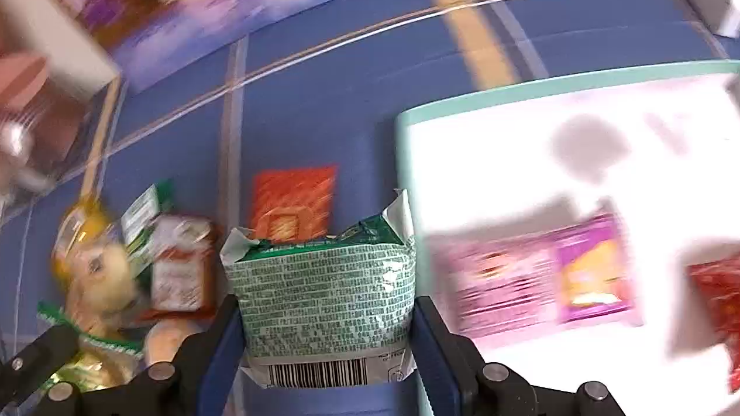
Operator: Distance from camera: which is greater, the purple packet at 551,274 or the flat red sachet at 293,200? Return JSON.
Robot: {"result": "flat red sachet"}
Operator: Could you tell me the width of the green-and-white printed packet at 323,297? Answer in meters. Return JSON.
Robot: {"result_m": 0.056}
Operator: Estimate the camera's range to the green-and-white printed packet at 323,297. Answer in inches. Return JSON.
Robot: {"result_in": 4.2}
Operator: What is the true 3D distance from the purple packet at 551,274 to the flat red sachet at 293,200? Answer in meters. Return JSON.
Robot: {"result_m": 0.162}
